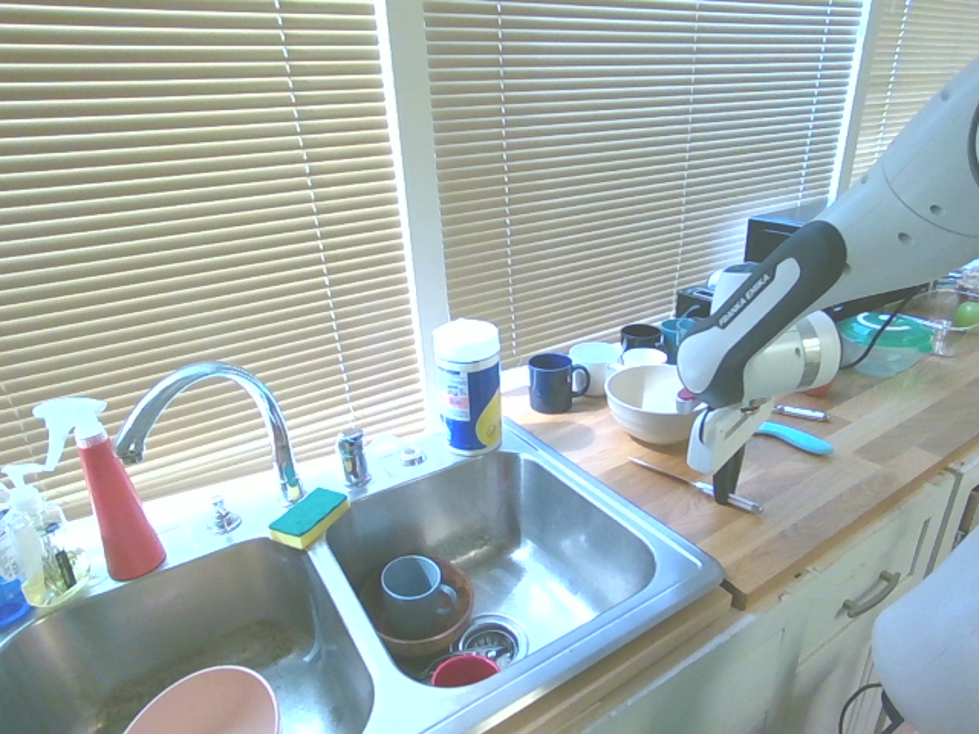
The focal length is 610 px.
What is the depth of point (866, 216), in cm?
48.4
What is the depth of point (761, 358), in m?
0.637
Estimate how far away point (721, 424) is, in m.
0.756
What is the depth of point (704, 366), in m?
0.645
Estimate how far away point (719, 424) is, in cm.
75.4
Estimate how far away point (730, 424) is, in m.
0.777
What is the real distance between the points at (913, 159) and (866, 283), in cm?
10.2
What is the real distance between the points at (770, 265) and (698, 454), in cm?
29.9
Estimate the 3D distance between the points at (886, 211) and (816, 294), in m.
0.082
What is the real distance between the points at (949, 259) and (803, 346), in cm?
19.0
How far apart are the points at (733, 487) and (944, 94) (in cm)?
58.1
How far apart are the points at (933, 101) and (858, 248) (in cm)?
11.1
